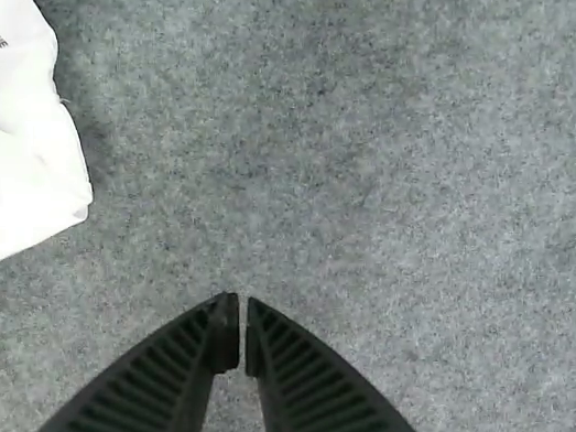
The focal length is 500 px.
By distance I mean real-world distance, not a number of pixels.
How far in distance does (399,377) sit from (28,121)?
22.8cm

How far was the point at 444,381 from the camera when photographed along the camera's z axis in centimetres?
27.7

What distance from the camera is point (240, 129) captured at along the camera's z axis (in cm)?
25.7

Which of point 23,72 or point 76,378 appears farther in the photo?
point 76,378

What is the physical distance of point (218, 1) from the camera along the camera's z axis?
0.252 meters

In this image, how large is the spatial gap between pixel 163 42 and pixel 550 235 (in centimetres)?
22.9

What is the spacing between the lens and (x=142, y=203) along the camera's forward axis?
25.4 centimetres

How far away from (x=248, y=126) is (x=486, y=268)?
0.150 metres

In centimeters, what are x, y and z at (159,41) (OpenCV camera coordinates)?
(-6.5, -8.7, 25.0)

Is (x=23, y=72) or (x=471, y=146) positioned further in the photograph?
(x=471, y=146)

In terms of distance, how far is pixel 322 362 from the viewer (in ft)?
0.345

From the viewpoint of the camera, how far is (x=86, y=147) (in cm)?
25.0

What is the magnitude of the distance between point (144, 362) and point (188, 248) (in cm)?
15.8

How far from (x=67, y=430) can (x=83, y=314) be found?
0.615ft

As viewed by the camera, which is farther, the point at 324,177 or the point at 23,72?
the point at 324,177

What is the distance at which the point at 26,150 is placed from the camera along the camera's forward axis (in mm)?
229

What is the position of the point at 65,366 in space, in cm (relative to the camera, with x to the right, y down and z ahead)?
(-11.6, 7.9, 25.5)

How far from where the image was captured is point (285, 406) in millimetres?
92

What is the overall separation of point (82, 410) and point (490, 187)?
24.1 cm

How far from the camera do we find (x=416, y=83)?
264 millimetres

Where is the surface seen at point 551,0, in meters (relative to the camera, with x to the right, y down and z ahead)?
(0.138, -0.113, 0.268)
